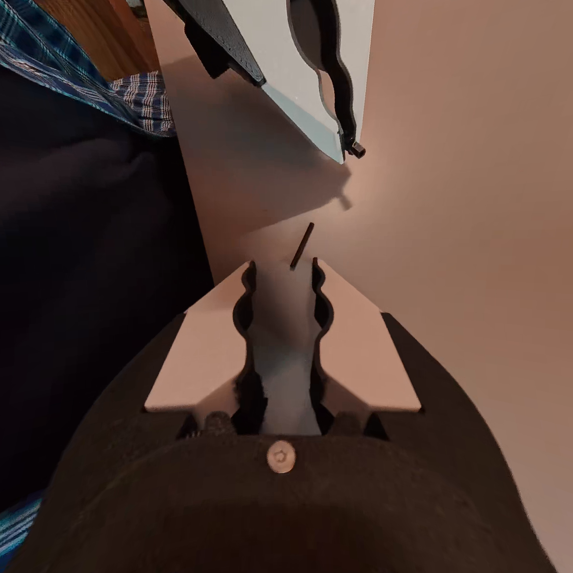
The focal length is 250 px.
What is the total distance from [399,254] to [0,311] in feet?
0.662

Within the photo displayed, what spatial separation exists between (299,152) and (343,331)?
141 mm

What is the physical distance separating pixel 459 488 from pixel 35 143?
21.4 centimetres

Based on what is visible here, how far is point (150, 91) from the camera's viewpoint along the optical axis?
25.7 cm

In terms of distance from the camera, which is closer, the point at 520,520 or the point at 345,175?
the point at 520,520

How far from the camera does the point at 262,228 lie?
0.538 feet

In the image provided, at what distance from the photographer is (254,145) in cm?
17.7

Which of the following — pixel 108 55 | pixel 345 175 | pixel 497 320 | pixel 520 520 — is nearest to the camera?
pixel 520 520

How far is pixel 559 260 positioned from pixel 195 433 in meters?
0.205

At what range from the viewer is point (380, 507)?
43mm

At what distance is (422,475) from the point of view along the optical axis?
0.155ft

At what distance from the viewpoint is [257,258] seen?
160 millimetres

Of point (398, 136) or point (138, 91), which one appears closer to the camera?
point (398, 136)

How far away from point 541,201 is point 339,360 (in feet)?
0.573

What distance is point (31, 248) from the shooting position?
116 mm

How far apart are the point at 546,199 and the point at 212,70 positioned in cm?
20.8

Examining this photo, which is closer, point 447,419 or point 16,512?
point 447,419

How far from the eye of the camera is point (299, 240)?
16.0 cm

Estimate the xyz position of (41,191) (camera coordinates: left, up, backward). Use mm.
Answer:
(123, 47, -122)

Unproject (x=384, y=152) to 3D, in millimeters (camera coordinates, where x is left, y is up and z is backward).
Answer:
(-66, 91, -167)

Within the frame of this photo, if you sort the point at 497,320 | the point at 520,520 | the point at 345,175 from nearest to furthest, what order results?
the point at 520,520, the point at 497,320, the point at 345,175

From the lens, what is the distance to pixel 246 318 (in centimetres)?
10.5

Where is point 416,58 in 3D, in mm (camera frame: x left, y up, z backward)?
(-94, 164, -179)
